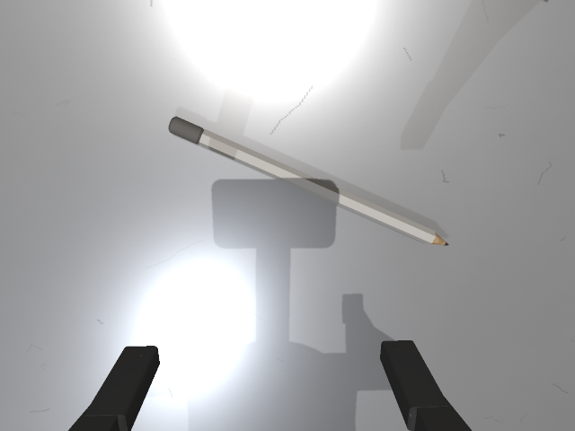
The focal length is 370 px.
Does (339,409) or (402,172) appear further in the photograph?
(339,409)

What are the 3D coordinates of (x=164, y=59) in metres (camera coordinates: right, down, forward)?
(-0.048, -0.061, 0.146)

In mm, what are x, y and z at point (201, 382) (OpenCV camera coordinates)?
(-45, 87, 193)

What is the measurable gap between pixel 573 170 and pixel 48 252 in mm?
240

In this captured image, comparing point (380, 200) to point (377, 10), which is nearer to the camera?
point (377, 10)

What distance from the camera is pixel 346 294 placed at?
0.18 meters

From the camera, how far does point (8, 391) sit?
0.626 feet

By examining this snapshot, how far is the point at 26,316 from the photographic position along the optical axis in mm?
178

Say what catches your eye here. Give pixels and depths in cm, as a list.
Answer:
- pencil [302,180]: 15.6 cm

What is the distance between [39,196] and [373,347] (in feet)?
0.56

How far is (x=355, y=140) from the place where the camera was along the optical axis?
15.8 centimetres

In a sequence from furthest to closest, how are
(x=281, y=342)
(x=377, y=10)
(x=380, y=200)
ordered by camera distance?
(x=281, y=342) → (x=380, y=200) → (x=377, y=10)

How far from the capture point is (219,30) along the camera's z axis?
143 millimetres

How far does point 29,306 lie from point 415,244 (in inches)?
7.31

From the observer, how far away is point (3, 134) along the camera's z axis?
15.2 cm

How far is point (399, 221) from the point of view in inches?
6.41

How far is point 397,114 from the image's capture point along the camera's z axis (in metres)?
0.15

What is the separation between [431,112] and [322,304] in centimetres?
10.1
